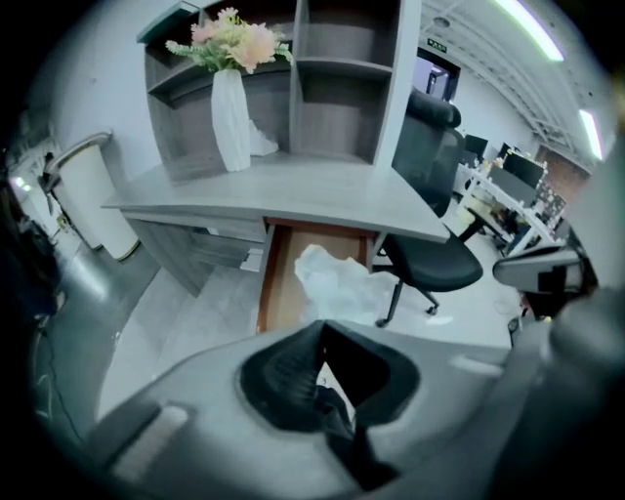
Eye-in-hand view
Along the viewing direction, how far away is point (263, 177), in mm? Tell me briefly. Point (263, 177) sits 254 mm from the camera.
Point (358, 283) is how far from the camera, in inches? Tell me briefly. From where the picture was taken, point (358, 283) is about 5.1 in away.
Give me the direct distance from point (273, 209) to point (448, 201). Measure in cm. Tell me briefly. Between point (273, 209) and point (448, 201), the distance is 101.6 cm.
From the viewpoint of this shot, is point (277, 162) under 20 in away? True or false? true
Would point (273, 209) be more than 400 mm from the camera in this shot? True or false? false
